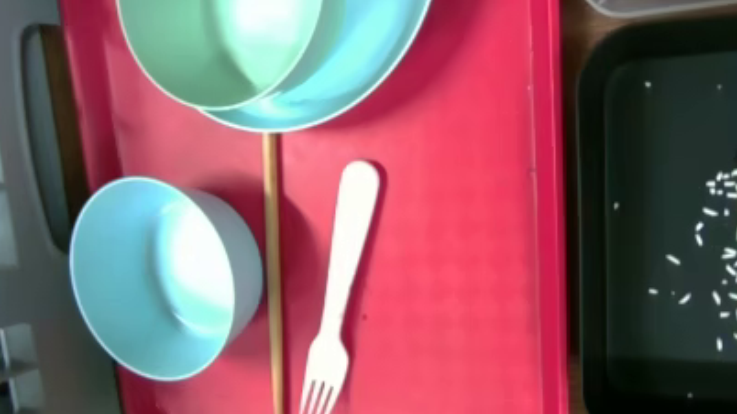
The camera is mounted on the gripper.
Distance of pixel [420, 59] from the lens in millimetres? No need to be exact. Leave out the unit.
315
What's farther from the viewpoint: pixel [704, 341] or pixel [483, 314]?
pixel [483, 314]
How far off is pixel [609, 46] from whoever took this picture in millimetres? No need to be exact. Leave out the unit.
249
